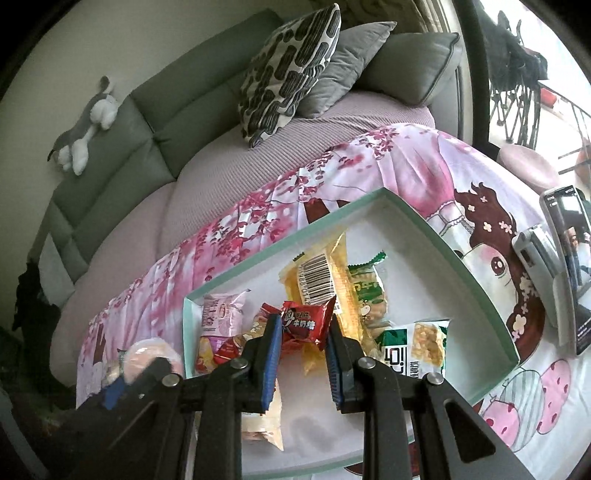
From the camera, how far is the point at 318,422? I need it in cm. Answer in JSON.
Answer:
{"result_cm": 16.1}
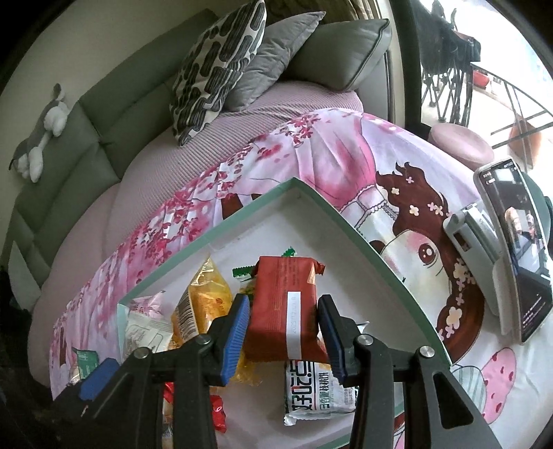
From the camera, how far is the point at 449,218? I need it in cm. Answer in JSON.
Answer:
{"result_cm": 16.8}
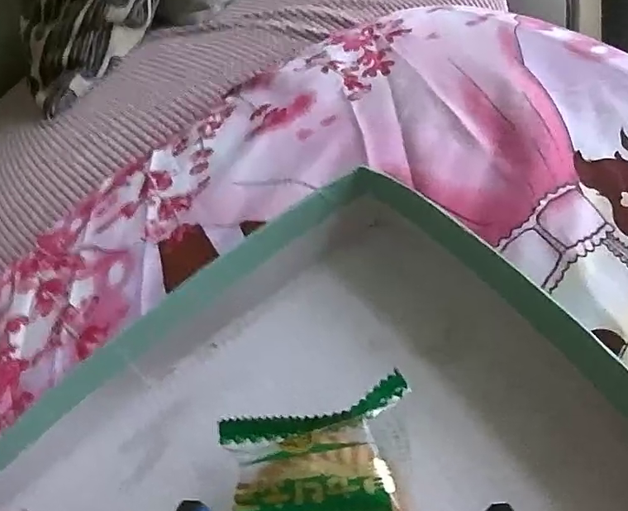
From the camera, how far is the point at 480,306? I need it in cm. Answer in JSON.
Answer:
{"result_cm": 17.2}
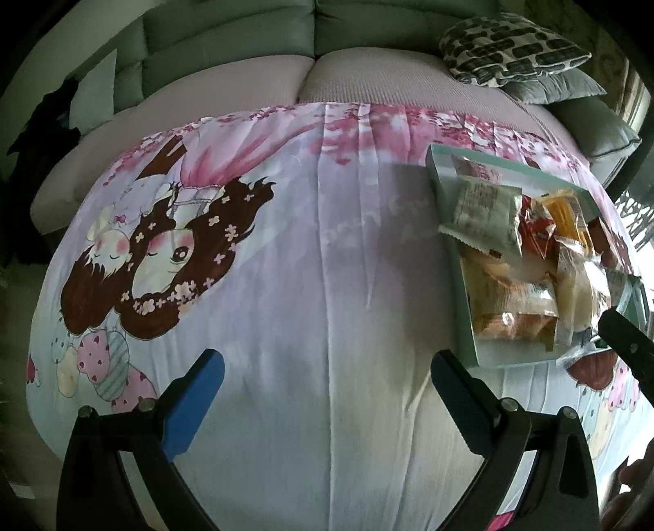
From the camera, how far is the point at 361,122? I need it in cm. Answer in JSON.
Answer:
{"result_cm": 30.0}
